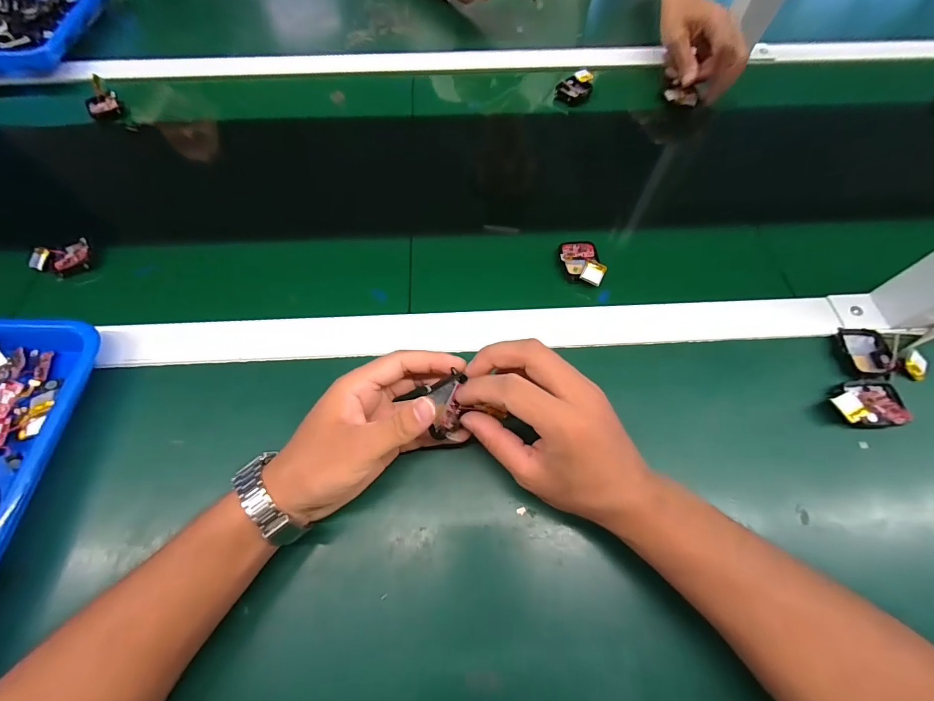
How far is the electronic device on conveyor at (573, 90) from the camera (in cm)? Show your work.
Edge pixels: (554, 88), (592, 88)
Real size ~ 5.0 cm
Apparent size = 592 - 554 = 38 px
Focal length ~ 400 px
Distance from the camera = focal length * real size / apparent size = 400 * 5.0 / 38 = 52.6 cm
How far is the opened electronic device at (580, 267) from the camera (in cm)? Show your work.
Edge pixels: (563, 267), (606, 267)
Real size ~ 4.3 cm
Apparent size = 606 - 563 = 43 px
Distance from the camera = focal length * real size / apparent size = 400 * 4.3 / 43 = 40.0 cm
